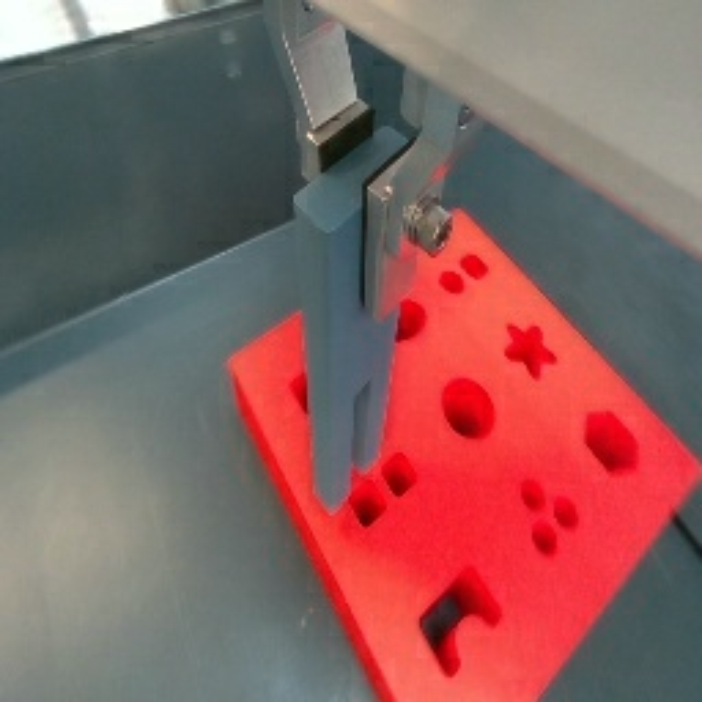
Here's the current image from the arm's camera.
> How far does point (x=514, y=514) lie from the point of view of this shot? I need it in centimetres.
~25.8 cm.
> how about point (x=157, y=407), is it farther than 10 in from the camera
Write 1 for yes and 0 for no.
1
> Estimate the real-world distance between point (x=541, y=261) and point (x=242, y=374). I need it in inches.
~10.7 in.
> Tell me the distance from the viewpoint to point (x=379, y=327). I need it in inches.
~6.7 in.
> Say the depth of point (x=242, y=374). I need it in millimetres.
~294 mm.
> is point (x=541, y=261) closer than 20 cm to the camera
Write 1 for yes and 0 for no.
0
